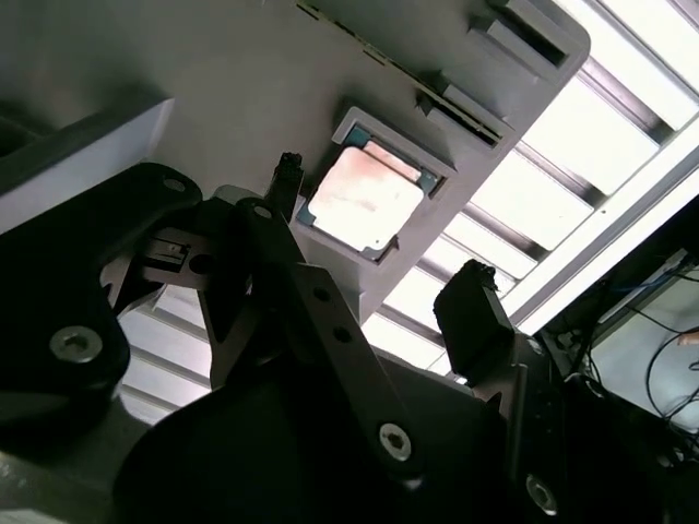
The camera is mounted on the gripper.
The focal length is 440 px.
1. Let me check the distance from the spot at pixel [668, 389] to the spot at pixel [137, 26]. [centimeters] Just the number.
164.6
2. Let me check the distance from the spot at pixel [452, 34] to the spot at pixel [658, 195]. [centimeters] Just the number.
13.7
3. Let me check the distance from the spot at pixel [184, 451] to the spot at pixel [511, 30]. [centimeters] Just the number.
16.6
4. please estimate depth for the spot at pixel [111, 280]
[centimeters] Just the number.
8.2
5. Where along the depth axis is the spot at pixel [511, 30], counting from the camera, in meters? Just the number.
0.154
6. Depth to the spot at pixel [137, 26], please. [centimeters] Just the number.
17.6
